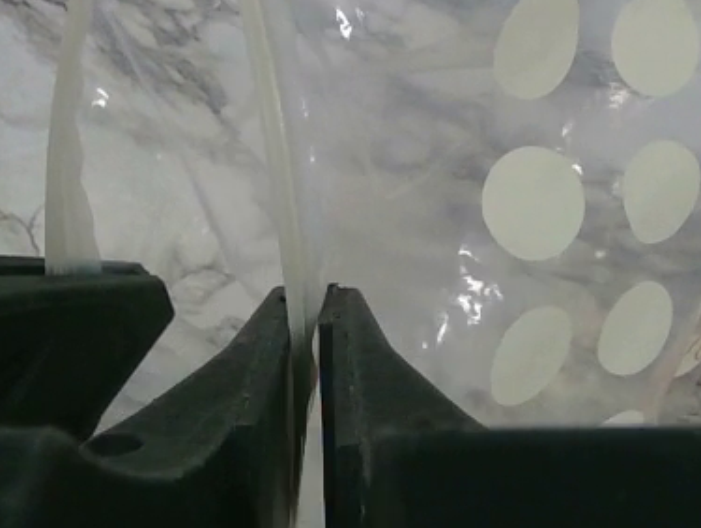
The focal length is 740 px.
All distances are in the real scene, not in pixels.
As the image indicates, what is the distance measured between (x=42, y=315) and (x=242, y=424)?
0.208ft

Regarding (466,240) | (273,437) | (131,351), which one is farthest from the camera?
(466,240)

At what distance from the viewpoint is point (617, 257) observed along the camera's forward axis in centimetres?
33.2

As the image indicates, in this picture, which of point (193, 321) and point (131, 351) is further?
point (193, 321)

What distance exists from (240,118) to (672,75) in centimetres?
20.5

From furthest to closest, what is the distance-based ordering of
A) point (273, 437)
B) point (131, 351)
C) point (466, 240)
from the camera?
point (466, 240)
point (131, 351)
point (273, 437)

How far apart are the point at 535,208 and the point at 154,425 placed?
0.886ft

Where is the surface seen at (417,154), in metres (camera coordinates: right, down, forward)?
(0.031, -0.050, 0.331)

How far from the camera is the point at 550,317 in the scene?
32.4cm

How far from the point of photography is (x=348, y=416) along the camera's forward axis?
0.277 ft

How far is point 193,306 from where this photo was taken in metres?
0.328

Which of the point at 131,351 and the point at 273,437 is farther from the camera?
the point at 131,351

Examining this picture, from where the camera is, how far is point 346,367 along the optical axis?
0.329ft

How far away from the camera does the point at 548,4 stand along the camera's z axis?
1.118 feet

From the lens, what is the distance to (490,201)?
1.073 feet

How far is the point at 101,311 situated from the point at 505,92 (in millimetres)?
244

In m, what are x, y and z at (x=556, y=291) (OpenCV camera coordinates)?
(0.091, 0.012, 0.326)

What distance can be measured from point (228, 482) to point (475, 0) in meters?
0.316

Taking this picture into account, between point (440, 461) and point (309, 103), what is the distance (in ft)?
1.035

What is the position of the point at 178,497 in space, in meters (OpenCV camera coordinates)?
(-0.012, 0.016, 0.051)

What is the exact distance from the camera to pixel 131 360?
0.156 m

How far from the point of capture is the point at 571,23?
0.340 m

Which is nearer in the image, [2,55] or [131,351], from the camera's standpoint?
[131,351]
